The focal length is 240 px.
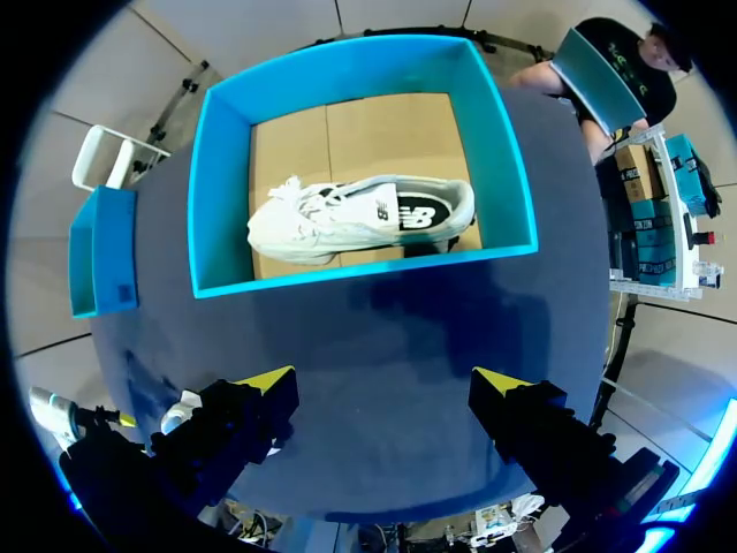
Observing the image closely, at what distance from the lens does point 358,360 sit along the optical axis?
0.359 m

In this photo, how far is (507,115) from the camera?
196mm

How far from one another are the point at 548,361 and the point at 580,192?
328mm

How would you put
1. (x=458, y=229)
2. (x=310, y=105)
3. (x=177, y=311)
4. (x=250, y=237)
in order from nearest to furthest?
(x=458, y=229) → (x=250, y=237) → (x=310, y=105) → (x=177, y=311)

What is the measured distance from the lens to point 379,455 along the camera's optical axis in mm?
375

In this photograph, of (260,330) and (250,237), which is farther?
(260,330)

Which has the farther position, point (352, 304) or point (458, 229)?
point (352, 304)

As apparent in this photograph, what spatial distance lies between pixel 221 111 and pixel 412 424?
1.951ft

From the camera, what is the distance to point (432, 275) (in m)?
0.347

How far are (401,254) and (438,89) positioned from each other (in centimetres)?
29.6

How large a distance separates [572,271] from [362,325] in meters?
0.383

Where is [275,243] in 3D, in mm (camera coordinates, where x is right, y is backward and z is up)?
(-133, -275, 49)

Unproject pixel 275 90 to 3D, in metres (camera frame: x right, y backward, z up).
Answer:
(-0.163, -0.250, 0.290)

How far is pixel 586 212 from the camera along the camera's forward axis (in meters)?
0.332

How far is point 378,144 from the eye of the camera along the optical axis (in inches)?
12.94

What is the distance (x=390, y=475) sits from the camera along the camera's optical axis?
0.380m

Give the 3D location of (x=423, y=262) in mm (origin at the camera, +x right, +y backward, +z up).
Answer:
(33, -207, 18)

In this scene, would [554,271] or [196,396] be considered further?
[196,396]

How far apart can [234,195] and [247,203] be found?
1.46 inches

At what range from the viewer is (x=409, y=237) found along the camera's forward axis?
25.3 cm

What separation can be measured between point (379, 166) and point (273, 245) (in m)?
0.190

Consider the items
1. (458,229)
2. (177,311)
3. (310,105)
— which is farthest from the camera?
(177,311)

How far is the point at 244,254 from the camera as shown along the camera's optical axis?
32.7cm
